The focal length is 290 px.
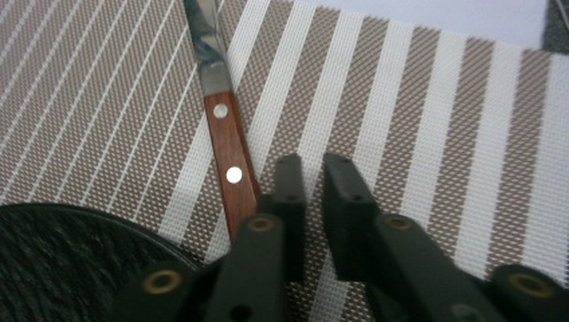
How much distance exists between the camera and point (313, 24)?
5.31 inches

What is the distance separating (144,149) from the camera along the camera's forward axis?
0.422 feet

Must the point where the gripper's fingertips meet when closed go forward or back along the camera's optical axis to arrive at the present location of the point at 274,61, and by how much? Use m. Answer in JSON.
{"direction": "forward", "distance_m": 0.020}

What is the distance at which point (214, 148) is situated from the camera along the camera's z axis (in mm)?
114

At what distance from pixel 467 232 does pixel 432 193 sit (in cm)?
1.8

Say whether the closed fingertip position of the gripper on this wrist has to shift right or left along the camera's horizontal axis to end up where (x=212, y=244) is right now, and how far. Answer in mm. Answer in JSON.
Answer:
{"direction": "left", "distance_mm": 37}

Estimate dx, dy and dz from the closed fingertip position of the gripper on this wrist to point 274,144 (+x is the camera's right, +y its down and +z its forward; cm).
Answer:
(-1.3, -1.3, 1.1)

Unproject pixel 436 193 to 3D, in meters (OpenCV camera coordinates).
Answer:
(0.059, 0.013, 0.113)

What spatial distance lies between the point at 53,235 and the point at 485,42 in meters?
0.187

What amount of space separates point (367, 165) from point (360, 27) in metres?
0.064

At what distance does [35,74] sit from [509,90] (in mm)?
218

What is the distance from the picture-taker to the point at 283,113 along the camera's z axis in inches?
4.97

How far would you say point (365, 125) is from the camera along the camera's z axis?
4.78 inches

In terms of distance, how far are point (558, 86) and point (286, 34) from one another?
0.116 meters

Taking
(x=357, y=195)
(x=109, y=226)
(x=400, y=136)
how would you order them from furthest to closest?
(x=400, y=136)
(x=109, y=226)
(x=357, y=195)

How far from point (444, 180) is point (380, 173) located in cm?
2.5

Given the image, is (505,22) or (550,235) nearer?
(550,235)

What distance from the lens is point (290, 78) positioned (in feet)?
0.425

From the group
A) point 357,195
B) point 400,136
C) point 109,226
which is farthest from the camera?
point 400,136

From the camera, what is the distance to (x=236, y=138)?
0.114m

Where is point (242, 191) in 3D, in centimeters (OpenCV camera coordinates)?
(-1.6, 1.1, 11.0)

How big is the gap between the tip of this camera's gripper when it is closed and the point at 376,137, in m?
0.034

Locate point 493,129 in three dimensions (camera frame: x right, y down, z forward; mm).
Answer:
(84, -13, 116)

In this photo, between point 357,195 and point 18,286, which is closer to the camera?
point 357,195

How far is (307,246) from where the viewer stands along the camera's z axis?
0.113 meters

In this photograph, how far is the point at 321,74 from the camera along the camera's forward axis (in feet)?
0.422

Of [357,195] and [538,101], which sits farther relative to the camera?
[538,101]
